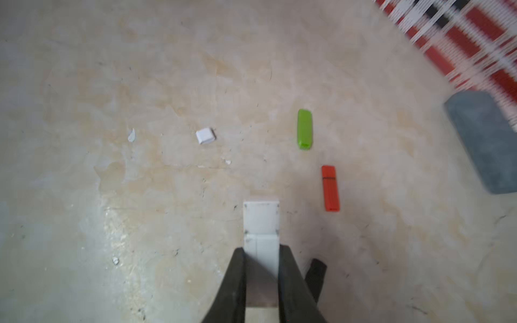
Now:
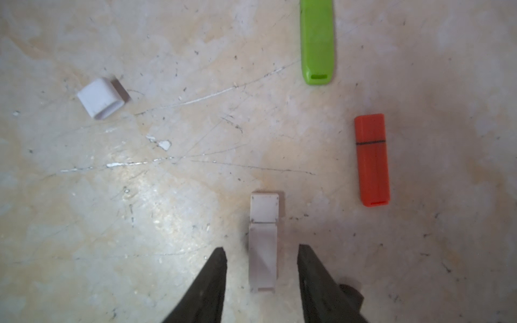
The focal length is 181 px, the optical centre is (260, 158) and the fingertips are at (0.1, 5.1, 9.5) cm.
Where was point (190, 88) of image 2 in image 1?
[245, 139]
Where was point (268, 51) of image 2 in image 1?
[282, 131]
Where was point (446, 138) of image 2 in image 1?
[367, 185]
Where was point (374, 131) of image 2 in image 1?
[331, 173]
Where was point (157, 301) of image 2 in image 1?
[205, 248]
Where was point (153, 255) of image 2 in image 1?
[210, 219]
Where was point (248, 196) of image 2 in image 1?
[266, 196]
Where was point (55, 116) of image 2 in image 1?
[179, 139]
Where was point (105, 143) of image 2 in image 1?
[199, 155]
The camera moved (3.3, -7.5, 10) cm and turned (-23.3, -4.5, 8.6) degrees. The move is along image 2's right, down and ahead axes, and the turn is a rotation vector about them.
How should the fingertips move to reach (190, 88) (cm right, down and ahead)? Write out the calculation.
In image 1: (245, 139)
Lens distortion: small
With the camera's turn undone = (245, 139) rotated by (23.3, 4.5, -8.6) degrees = (249, 59)
Parallax in x = 249 - 190 = 59 px
Pixels from centre = 249 - 260 = -11 px
Depth = (focal length * move right - pixels from centre * move ahead) / parallax = (181 * 3.3 - (-11) * 10) / 59 = (597.3 - (-110)) / 59 = 707.3 / 59 = 12.0 cm
Right of the camera ≈ -4.6 cm
Down from the camera ≈ -4.3 cm
Offset = (right, down, depth) - fingertips = (-4.6, -4.3, 12.0) - (0.1, 5.1, 9.5) = (-4.7, -9.4, 2.5) cm
Would the fingertips close on that exact spot? no
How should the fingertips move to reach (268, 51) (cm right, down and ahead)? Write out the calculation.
In image 1: (282, 131)
Lens distortion: small, but non-square pixels can throw off triangulation
Depth ≈ 11.8 cm
Right of the camera ≈ 0.5 cm
Down from the camera ≈ -6.6 cm
Offset = (right, down, depth) - fingertips = (0.5, -6.6, 11.8) - (0.1, 5.1, 9.5) = (0.4, -11.7, 2.3) cm
Would the fingertips close on that exact spot? no
